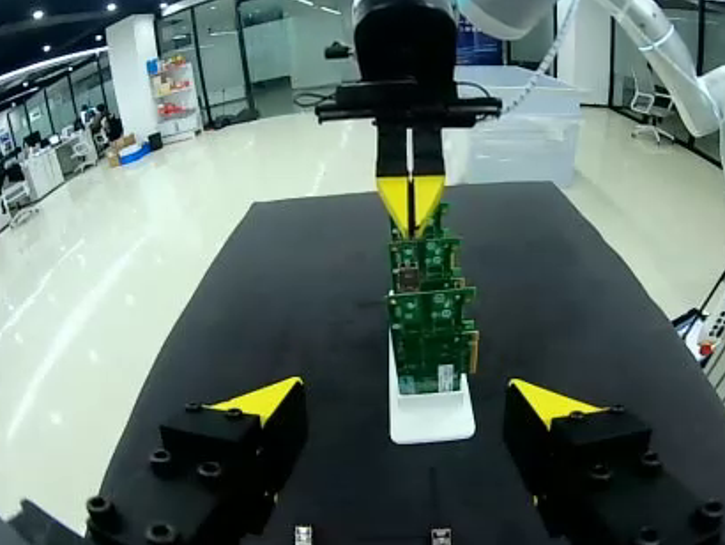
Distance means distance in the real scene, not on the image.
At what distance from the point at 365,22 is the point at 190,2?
21.894 ft

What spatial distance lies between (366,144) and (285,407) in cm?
389.1

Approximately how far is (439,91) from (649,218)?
8.514ft

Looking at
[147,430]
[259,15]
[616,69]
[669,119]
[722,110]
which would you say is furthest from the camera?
[259,15]

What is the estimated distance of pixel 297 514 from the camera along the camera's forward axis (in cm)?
27.4

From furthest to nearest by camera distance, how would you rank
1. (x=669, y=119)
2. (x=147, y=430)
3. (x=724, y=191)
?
(x=669, y=119) > (x=724, y=191) > (x=147, y=430)

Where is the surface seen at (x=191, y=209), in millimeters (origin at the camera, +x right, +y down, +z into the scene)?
(-1480, -507, 2935)

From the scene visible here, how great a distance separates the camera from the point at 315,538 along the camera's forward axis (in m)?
0.253

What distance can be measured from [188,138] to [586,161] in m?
5.684

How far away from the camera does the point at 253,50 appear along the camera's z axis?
5.010m

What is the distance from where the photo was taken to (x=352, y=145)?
147.26 inches

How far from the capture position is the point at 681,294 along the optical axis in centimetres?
137.5

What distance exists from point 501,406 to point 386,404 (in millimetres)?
116

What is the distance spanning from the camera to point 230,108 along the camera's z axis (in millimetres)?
5463

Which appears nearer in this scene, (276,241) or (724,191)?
(276,241)

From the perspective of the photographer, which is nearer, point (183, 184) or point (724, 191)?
point (724, 191)

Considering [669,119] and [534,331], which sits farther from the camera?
[669,119]

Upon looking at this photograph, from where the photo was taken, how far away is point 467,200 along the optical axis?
726 mm

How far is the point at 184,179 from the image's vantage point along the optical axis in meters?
3.654

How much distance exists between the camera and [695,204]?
80.99 inches

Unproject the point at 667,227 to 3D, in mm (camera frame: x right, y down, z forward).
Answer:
(2030, -273, 1868)

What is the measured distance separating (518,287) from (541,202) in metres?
0.302

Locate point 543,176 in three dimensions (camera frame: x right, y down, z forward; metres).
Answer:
(1.272, -0.679, 2.347)
